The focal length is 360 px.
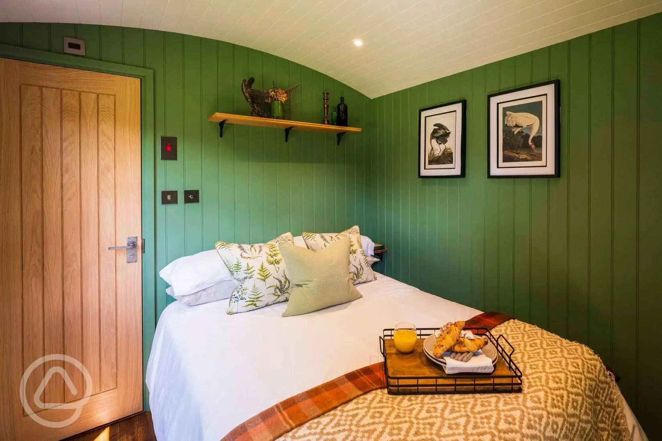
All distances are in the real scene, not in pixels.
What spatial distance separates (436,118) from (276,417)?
2.38 meters

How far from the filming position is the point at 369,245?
3.03 meters

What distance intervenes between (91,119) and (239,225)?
1.12 m

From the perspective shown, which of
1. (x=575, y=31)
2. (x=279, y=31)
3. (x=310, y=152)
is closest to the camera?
(x=575, y=31)

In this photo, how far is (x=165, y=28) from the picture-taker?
2.31m

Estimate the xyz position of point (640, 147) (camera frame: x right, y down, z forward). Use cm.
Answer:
(156, -37, 183)

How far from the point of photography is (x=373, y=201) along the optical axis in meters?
3.42

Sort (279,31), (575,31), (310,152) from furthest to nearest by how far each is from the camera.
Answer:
(310,152) → (279,31) → (575,31)

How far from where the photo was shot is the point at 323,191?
3.12 m

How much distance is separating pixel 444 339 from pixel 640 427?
1040 mm

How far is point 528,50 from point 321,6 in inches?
50.8

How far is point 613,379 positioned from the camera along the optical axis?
153 centimetres

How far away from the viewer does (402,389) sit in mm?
1247

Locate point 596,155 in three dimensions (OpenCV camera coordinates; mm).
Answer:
(1450, -357, 1976)

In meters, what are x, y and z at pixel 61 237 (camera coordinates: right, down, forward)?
(-1.58, 0.10, 2.11)

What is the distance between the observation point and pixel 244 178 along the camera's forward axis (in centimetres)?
271

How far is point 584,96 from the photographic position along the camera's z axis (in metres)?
2.00

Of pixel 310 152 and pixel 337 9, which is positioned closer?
pixel 337 9

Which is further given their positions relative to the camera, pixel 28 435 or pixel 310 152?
pixel 310 152

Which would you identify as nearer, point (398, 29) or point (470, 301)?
point (398, 29)

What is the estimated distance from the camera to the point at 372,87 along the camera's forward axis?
3.17m

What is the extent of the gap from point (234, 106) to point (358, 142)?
1191 millimetres

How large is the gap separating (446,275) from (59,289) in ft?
8.48
